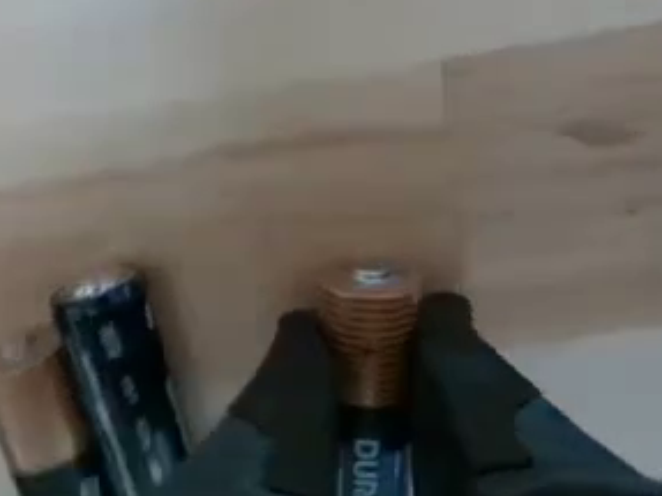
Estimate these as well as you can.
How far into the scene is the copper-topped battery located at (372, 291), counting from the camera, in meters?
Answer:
The copper-topped battery located at (372, 291) sits about 0.091 meters away.
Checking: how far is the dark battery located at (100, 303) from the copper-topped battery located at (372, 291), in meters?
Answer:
I'd say 0.034 meters.
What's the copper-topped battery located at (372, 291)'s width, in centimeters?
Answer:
About 1.0 centimeters across.
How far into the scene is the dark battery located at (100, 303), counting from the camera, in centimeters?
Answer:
Looks like 9.4 centimeters.
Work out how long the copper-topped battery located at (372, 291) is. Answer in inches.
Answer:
Probably 0.7 inches.
